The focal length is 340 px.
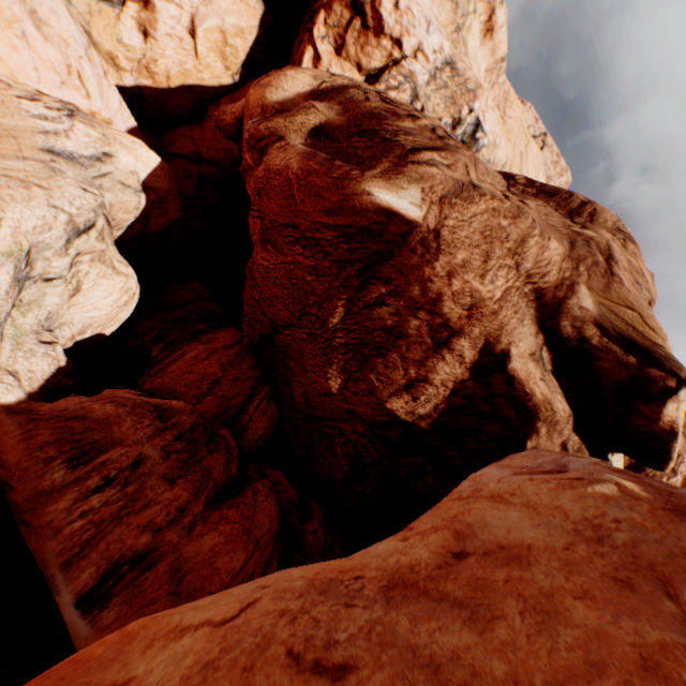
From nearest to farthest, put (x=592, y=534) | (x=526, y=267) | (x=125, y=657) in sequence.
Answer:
(x=125, y=657) → (x=592, y=534) → (x=526, y=267)

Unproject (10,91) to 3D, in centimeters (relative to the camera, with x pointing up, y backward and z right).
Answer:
(683, -932, -904)

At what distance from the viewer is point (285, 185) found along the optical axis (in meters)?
10.9

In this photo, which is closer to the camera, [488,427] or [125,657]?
[125,657]

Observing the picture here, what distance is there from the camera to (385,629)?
137 inches

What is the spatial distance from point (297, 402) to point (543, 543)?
9344 millimetres

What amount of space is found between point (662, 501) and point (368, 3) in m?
29.1

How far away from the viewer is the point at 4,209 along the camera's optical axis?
7398 mm

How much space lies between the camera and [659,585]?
169 inches

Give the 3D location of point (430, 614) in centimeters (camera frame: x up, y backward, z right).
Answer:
(-296, -374, 95)

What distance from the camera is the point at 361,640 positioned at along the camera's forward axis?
331 cm

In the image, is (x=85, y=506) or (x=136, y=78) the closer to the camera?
(x=85, y=506)

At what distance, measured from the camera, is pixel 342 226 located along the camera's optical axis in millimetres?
10148

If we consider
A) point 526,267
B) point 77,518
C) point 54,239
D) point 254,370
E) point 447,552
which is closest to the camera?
point 447,552

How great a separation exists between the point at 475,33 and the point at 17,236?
4217 cm

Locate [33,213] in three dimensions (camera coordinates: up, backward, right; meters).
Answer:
(2.99, -7.95, -7.17)

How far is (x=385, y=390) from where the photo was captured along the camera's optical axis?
10.7m

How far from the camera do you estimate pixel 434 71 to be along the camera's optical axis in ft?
80.8

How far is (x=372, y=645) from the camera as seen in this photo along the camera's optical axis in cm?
329

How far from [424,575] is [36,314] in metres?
10.6

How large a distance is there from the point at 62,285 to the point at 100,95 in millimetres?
9667

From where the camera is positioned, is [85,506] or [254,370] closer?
[85,506]

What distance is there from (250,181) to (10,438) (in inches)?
389
